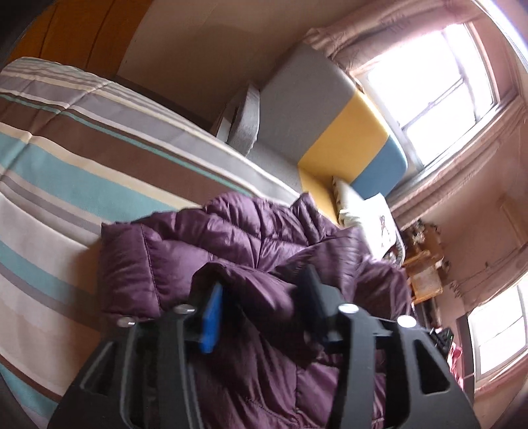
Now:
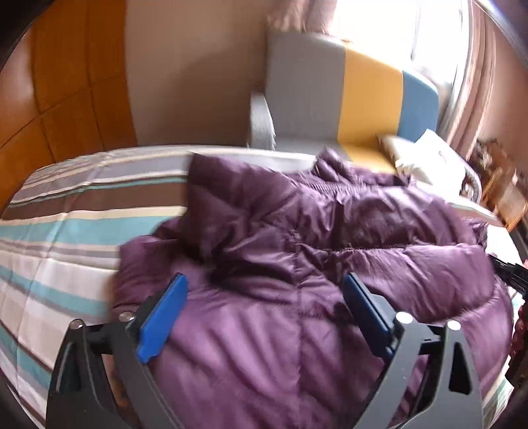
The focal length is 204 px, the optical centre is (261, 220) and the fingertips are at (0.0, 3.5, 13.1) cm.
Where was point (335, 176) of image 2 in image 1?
[310, 224]
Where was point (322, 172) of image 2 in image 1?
[301, 216]
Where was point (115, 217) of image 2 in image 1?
[93, 173]
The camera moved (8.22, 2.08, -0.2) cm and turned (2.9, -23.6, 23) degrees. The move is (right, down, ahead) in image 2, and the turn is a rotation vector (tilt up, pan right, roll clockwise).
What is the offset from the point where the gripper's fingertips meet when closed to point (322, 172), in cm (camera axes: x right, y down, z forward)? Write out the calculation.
In image 1: (301, 216)
Lens distortion: small
Without the rotation = (301, 216) rotated by (-2.9, 23.6, -23) degrees = (395, 189)
Disparity in x = 395 − 322 = 73 px
Pixels from centre = 395 − 261 = 134 px
Depth = (focal length × move right − pixels from centre × move ahead) / disparity = (204 × 8.22 − 134 × (-0.2)) / 73 = (1676.88 − (-26.8)) / 73 = 1703.68 / 73 = 23.3 cm
Right of the camera ≈ 7.3 cm
Down from the camera ≈ -5.7 cm
From the fingertips = (right, down, depth) − fingertips = (7.3, -5.7, 23.3) − (0.0, 3.5, 13.1) = (7.3, -9.2, 10.2) cm
Is that point where the fingertips would close? no
